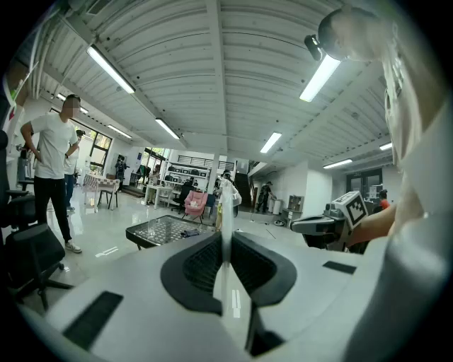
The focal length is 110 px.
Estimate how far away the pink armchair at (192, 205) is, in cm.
330.0
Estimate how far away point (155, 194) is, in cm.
396.3
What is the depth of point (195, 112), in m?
2.504
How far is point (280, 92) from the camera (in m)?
1.492
